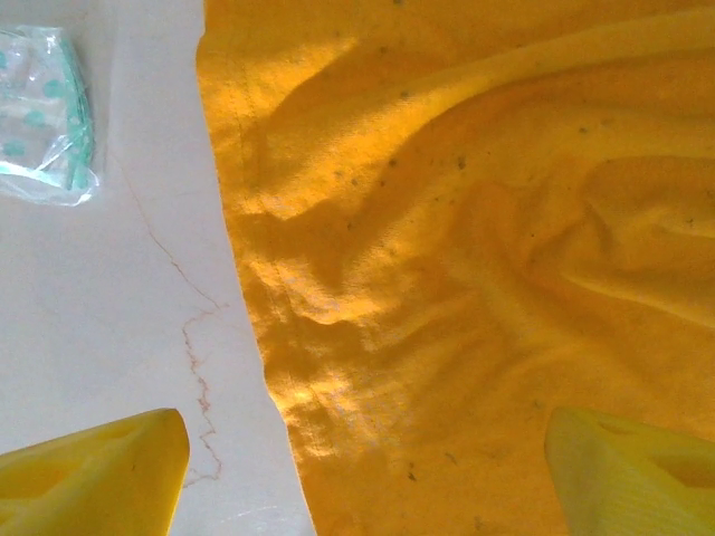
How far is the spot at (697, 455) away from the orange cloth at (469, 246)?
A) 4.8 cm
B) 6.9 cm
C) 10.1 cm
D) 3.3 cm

C)

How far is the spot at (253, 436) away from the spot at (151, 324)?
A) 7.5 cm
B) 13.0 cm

A)

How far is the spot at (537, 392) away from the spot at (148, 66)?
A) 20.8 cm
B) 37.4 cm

A)

